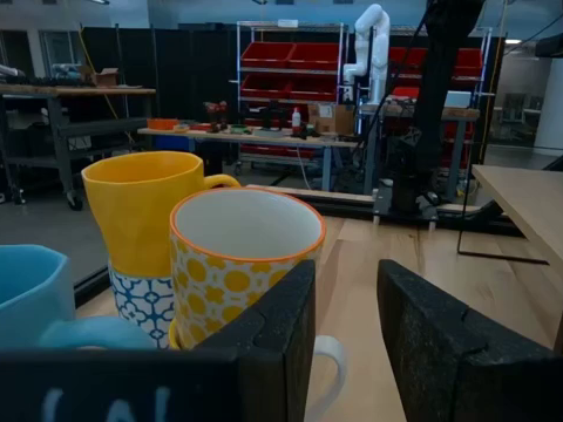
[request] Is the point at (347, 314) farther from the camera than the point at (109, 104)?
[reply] no
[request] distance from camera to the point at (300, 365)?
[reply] ~0.07 meters
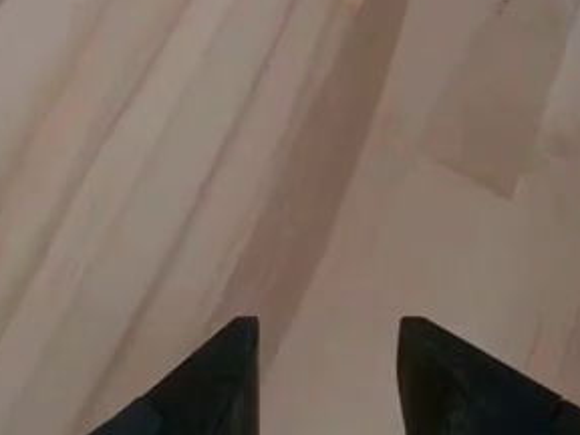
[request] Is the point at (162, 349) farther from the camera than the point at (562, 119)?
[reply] no
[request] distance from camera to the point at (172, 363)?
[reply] ~0.23 meters
